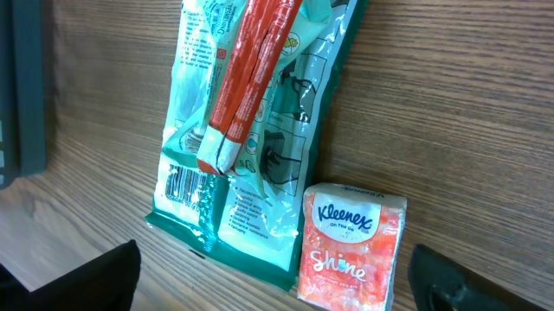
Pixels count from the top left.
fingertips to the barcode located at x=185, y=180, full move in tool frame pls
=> 72 millimetres to the left, then 41 millimetres down, then 124 millimetres forward
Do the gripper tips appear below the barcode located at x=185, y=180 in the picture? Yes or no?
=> Yes
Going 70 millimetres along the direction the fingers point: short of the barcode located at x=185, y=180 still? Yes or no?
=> Yes
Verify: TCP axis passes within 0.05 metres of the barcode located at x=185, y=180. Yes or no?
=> No
